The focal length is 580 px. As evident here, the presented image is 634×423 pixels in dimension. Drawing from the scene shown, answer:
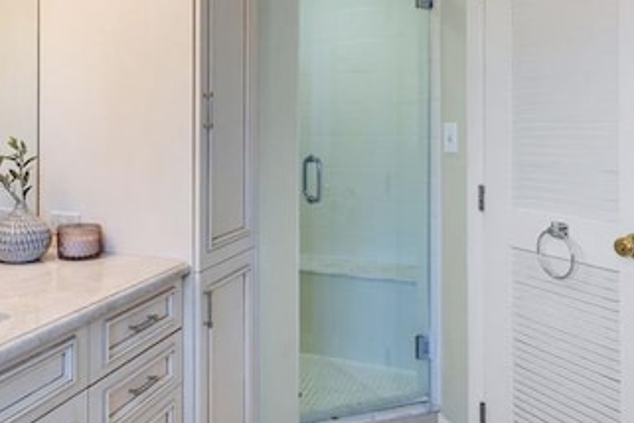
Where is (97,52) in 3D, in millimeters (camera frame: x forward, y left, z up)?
(1717, 694, 501)

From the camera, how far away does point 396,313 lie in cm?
297

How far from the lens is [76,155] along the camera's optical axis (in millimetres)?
1775

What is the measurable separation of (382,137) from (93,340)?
1.89m

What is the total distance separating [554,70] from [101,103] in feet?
4.96

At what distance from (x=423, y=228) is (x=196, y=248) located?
127 cm

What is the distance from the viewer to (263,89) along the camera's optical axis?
7.18 ft

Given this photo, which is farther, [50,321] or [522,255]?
[522,255]

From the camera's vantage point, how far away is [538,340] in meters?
2.27

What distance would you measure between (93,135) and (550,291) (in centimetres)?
162

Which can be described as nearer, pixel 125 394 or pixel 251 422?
pixel 125 394

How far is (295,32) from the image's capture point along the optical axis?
2.22 meters

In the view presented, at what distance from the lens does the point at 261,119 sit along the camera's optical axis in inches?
86.4

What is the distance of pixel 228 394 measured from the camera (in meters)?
2.06

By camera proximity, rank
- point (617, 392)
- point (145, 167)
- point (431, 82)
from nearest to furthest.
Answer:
point (145, 167) < point (617, 392) < point (431, 82)

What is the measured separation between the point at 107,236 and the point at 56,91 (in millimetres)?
498

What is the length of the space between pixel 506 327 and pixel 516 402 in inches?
10.3

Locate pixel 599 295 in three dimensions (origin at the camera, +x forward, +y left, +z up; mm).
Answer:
(2070, -863, -244)

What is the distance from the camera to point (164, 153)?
171 cm

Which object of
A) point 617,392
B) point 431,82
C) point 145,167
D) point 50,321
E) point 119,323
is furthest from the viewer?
point 431,82

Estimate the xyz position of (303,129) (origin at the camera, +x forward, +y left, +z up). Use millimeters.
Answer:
(2876, 80, 410)

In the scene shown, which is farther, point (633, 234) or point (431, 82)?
point (431, 82)

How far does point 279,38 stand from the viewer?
2.18 metres
